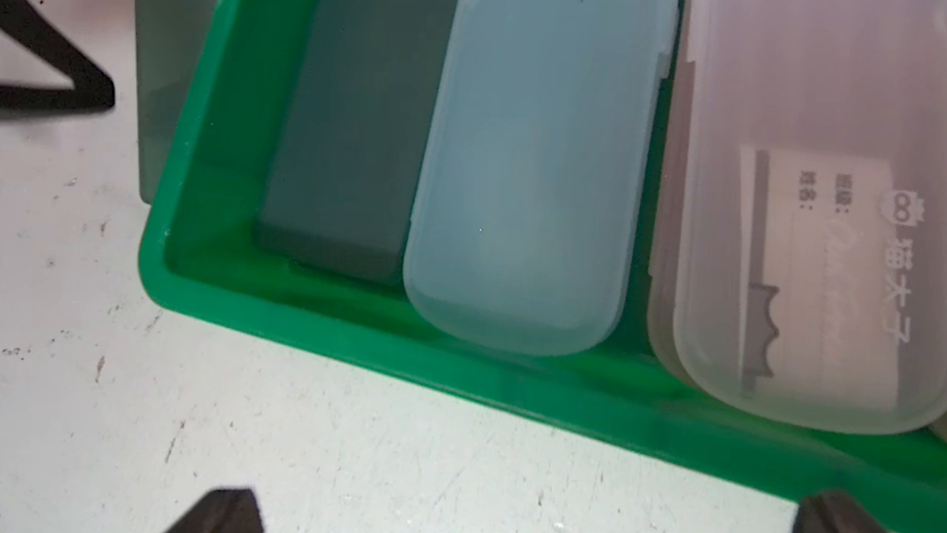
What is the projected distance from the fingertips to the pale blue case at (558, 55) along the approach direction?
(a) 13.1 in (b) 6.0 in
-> (b)
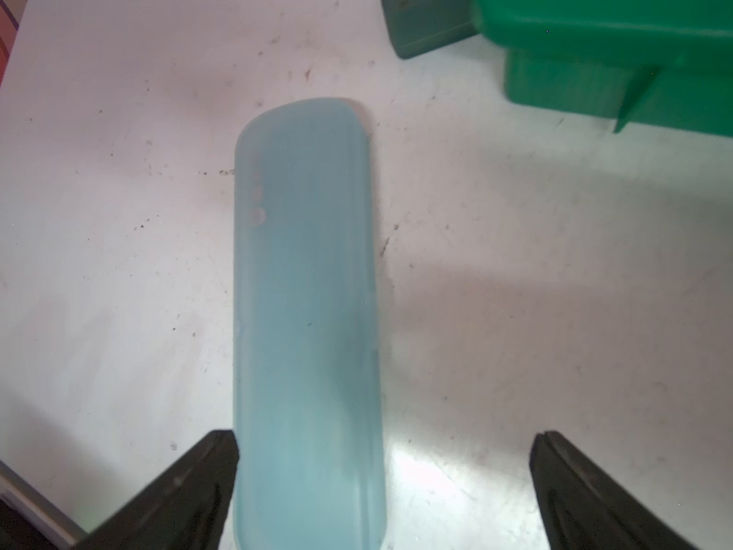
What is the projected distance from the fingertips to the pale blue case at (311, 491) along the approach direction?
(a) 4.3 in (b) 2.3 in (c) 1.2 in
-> (c)
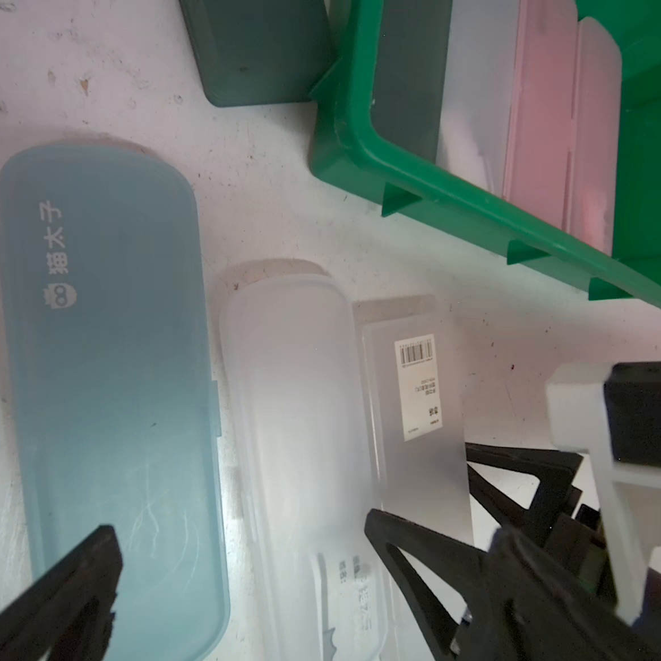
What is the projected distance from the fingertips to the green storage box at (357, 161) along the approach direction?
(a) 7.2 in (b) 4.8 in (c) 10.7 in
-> (b)
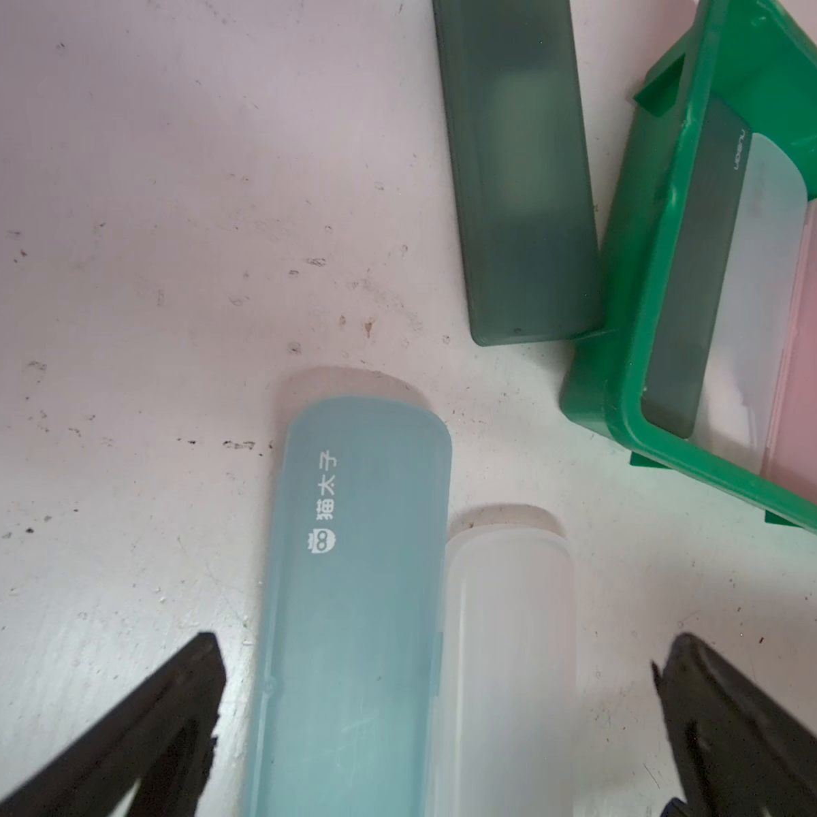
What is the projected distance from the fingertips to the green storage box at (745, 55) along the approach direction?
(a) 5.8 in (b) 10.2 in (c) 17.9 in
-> (b)
